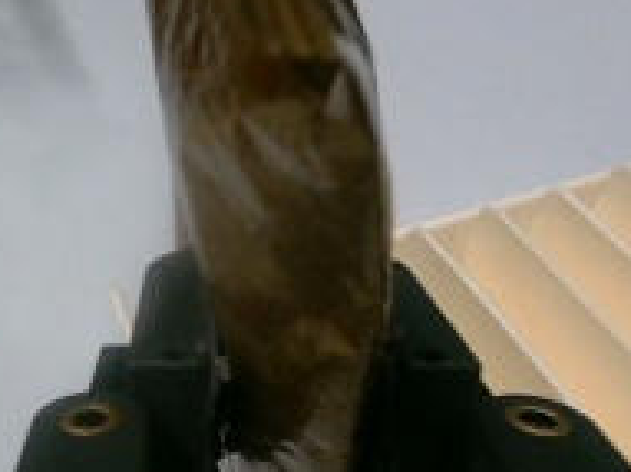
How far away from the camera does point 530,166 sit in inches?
13.70

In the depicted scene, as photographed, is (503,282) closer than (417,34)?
Yes

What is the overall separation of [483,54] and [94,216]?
9.32 inches

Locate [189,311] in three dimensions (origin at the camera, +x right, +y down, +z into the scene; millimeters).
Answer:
(-15, 9, 84)

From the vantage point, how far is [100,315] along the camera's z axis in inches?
10.36

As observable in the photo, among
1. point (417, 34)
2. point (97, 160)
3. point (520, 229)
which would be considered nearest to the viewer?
point (520, 229)

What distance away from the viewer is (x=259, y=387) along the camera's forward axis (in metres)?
0.079

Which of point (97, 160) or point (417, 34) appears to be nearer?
point (97, 160)

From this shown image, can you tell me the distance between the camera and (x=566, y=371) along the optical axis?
19.3cm

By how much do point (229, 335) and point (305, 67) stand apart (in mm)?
32

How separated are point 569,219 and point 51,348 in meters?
0.179

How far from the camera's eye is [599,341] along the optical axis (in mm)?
197

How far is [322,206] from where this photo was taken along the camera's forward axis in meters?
0.068

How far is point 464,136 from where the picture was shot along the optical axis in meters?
0.361

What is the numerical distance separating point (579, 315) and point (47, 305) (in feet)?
0.600

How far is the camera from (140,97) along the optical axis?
1.207 feet

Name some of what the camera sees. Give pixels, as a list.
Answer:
- packet [269,193]

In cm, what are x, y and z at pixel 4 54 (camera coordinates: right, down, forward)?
(-17.6, -10.4, 39.1)
